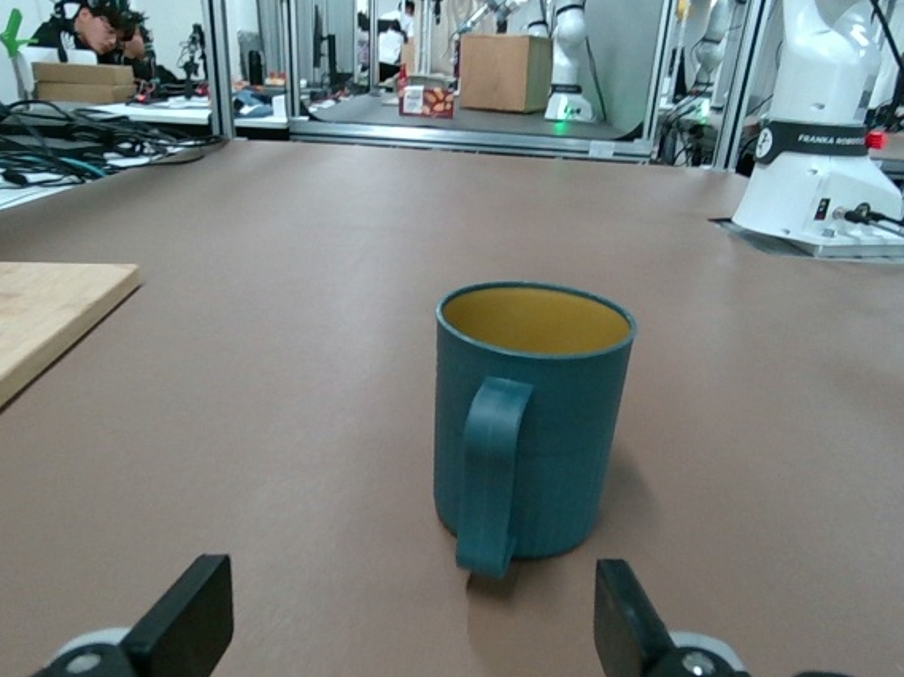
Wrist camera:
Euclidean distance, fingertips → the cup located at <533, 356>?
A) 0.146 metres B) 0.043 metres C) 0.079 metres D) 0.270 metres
C)
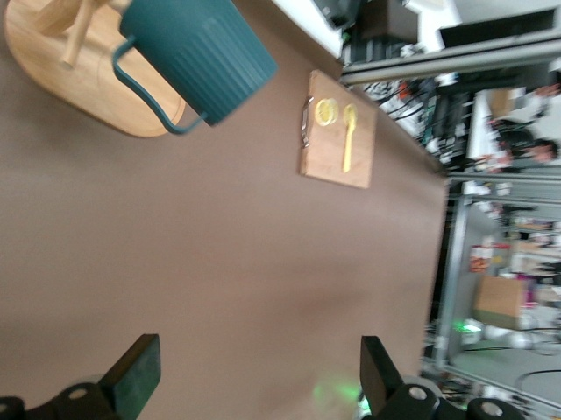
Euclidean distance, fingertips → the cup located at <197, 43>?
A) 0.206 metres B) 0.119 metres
A)
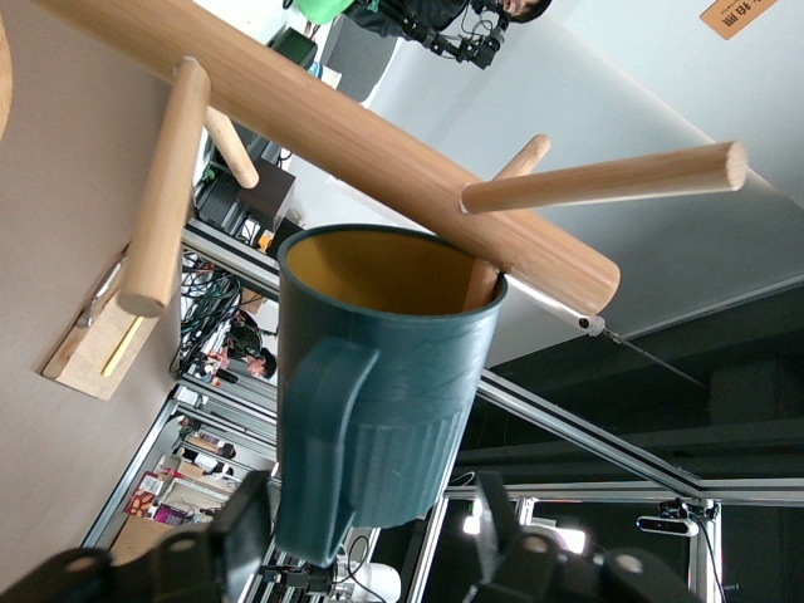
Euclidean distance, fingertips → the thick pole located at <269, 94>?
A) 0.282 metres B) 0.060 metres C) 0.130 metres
C)
